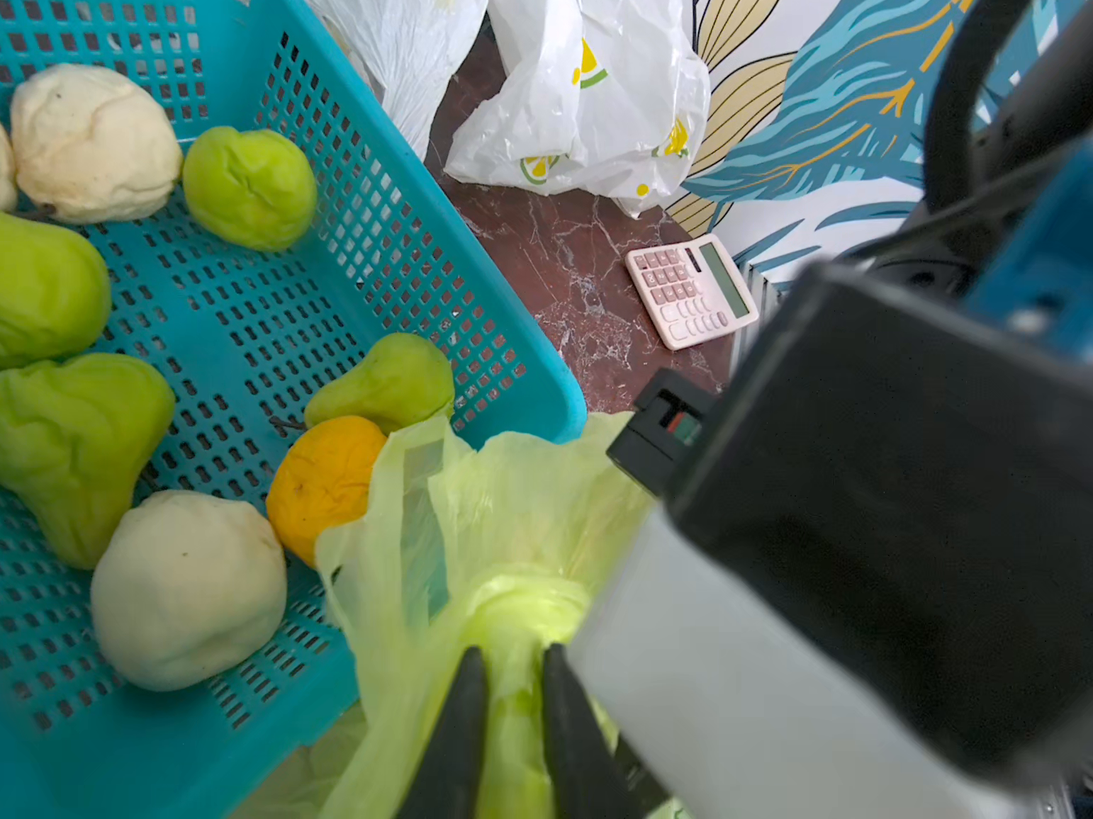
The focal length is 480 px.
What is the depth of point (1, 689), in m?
0.136
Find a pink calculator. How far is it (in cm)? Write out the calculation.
Location: (687, 277)
Edge pixels: (671, 244), (716, 337)
Span in pixels = sqrt((716 - 671)**2 + (337 - 244)**2) = 103 px
True span ~ 11.8 cm
Depth = focal length * true span / span in pixels = 480 * 11.8 / 103 = 55.0 cm
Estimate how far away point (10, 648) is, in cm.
14.9
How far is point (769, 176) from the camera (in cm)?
61.7
